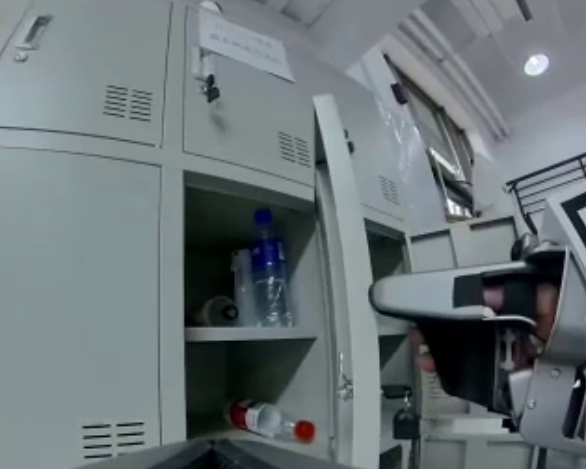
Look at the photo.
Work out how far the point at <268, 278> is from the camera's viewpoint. 51.2 cm
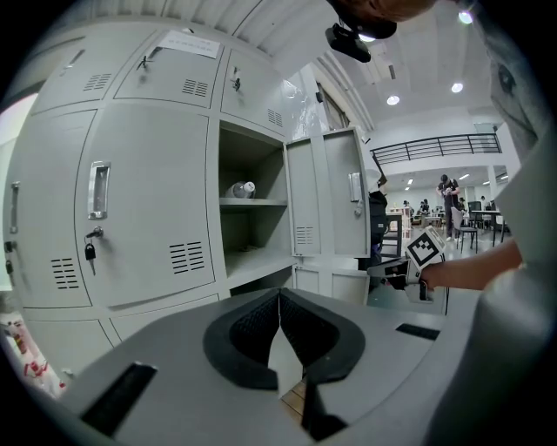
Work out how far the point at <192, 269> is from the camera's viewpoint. 24.8 cm
